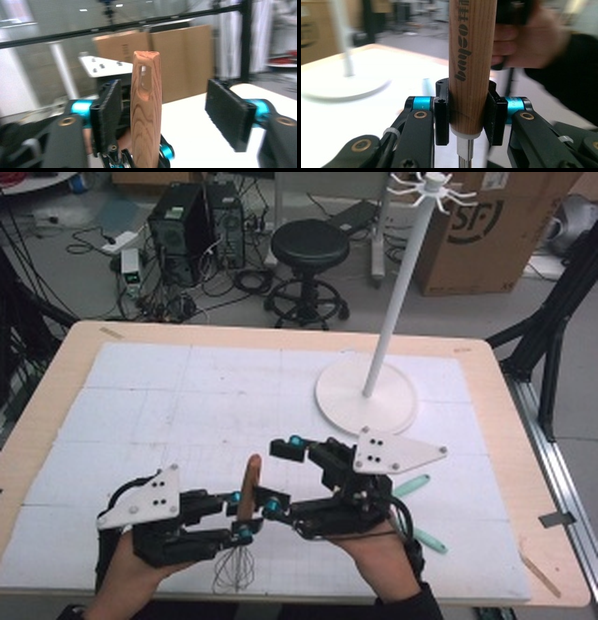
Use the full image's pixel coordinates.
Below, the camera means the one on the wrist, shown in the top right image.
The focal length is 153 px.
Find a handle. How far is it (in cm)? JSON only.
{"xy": [473, 70], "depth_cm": 7.8}
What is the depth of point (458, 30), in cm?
7.4
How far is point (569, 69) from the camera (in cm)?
19.9
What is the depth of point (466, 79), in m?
0.080
